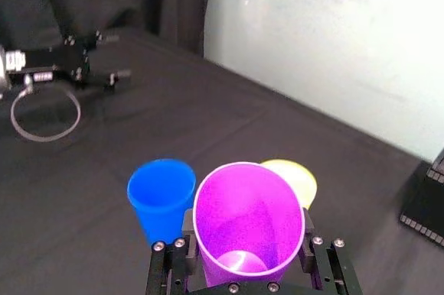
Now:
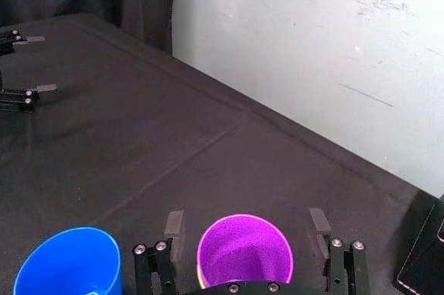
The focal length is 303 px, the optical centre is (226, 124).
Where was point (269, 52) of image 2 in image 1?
[291, 57]
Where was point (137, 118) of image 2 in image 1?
[184, 105]
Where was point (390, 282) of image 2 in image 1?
[394, 220]
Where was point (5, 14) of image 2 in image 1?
[67, 27]
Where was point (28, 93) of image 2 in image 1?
[111, 77]
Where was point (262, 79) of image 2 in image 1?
[285, 82]
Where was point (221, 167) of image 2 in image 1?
[255, 141]
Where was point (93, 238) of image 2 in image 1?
[172, 169]
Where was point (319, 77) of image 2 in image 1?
[336, 77]
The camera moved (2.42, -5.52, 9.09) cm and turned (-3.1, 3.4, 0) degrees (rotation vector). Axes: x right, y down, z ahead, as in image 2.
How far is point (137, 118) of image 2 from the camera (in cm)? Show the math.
In image 1: (184, 105)
Lens distortion: small
Without the rotation = (184, 105) rotated by (3.1, -3.4, 0) degrees = (165, 88)
Shift in y = 88 - 118 = -30 px
Pixels from centre = 88 - 124 = -36 px
Depth = (focal length · move down - pixels from centre · move ahead) / shift = (303 · (-5.52) - (-36) · 9.09) / (-30) = (-1672.56 - (-327.24)) / (-30) = -1345.32 / (-30) = 44.8 cm
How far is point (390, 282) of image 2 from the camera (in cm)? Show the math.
In image 1: (394, 220)
Lens distortion: small
Without the rotation = (394, 220) rotated by (3.1, -3.4, 0) degrees = (369, 200)
Shift in y = 200 - 282 = -82 px
Pixels from centre = 200 - 124 = 76 px
Depth = (focal length · move down - pixels from centre · move ahead) / shift = (303 · (-5.52) - 76 · 9.09) / (-82) = (-1672.56 - 690.84) / (-82) = -2363.4 / (-82) = 28.8 cm
